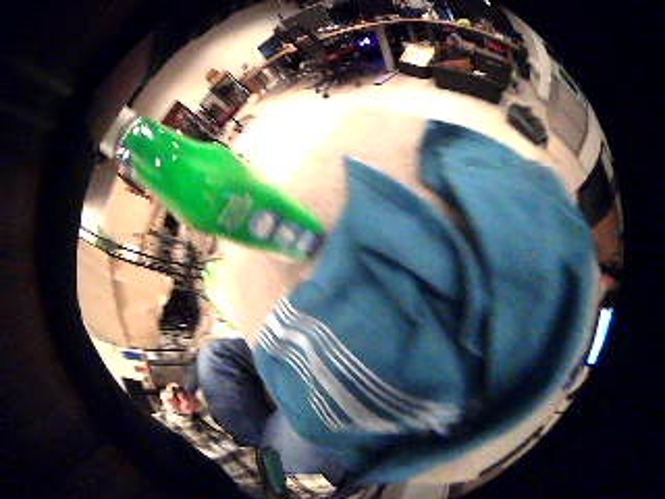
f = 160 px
distance from camera to the surface at [389, 254]: 103 mm
foreground pick, the surface at [373, 163] vs the surface at [381, 175]: the surface at [381, 175]
the surface at [460, 302] observed depth: 85 mm
camera proximity the surface at [387, 244] vs the surface at [356, 171]: the surface at [387, 244]
est. distance the surface at [460, 302] to the surface at [389, 254]: 62 mm
the surface at [393, 192] camera range: 111 mm
